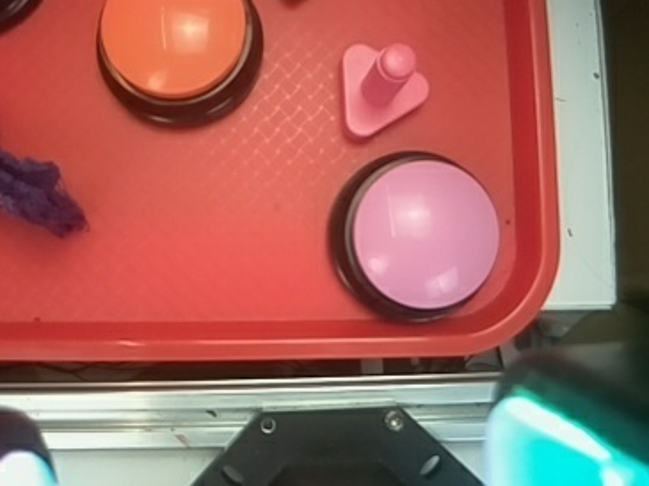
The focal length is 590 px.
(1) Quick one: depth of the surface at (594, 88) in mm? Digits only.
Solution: 325
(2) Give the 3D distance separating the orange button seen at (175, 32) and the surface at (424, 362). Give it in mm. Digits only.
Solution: 203
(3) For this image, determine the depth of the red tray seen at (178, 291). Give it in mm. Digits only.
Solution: 298
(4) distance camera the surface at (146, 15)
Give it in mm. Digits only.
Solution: 271
